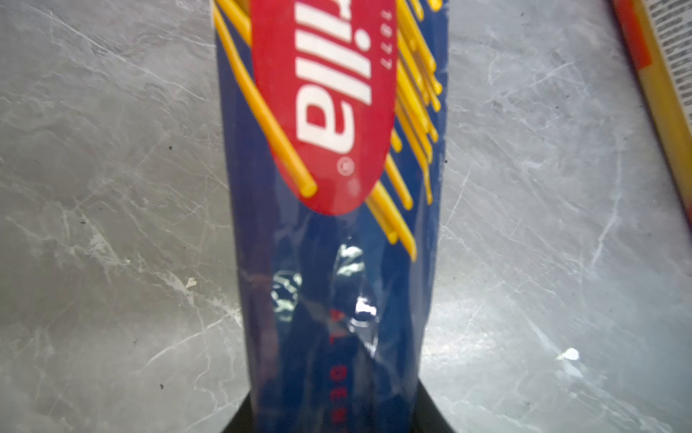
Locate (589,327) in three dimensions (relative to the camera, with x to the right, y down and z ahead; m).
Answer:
(0.160, 0.068, 0.154)

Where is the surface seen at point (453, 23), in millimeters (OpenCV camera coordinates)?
(80, -121, 166)

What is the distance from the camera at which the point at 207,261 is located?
0.164 metres

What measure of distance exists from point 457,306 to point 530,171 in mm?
95

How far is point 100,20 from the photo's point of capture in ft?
0.576

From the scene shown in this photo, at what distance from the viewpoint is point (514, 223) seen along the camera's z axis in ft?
0.519

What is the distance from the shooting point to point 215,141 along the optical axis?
0.168 meters

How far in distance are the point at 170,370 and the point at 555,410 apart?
0.249 meters

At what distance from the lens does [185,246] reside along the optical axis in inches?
6.50

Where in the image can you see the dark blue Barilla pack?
(337,262)

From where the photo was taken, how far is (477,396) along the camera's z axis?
0.154 m

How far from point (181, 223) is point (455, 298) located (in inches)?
7.43

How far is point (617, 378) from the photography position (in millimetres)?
152

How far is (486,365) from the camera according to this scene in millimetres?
155

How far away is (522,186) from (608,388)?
12.8cm
